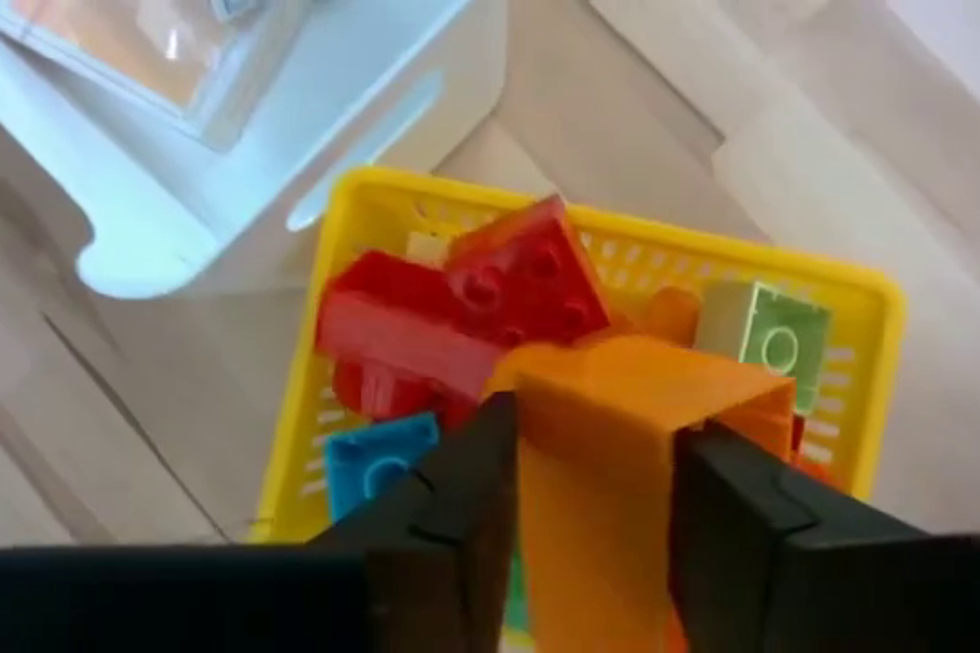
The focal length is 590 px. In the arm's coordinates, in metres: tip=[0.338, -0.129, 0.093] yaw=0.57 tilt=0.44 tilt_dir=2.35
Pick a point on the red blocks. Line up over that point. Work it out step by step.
Red blocks: pixel (431, 318)
Spot straight below the gripper: (588, 423)
Gap right in the picture ≈ -0.038 m
Gap up in the picture ≈ 0.022 m
Picture right, in the arm's axes = (cos(yaw), sin(yaw)) = (cos(0.57), sin(0.57)) = (0.842, 0.540)
Picture up, in the arm's axes = (-sin(yaw), cos(yaw)) = (-0.540, 0.842)
Move = gap right × picture right + gap up × picture up = -0.038 × (0.842, 0.540) + 0.022 × (-0.540, 0.842) = (-0.044, -0.002) m
New position = tip + move = (0.338, -0.129) + (-0.044, -0.002) = (0.294, -0.131) m
Length of the move = √((-0.044)² + (-0.002)²) = 0.044 m
Lined up already (within 0.02 m)? 0.044 ≥ 0.02, so no
